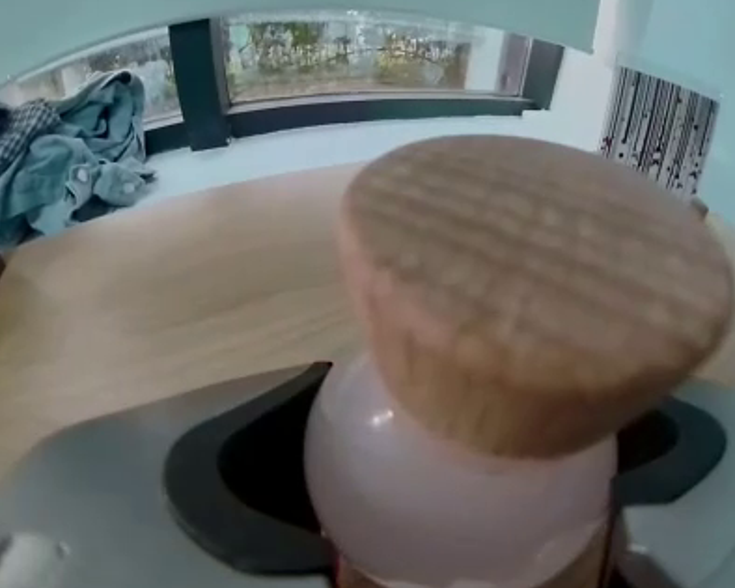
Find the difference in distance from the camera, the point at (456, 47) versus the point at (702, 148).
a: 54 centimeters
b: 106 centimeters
a

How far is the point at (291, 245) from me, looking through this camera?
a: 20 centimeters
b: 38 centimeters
a

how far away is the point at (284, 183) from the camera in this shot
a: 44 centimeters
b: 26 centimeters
b

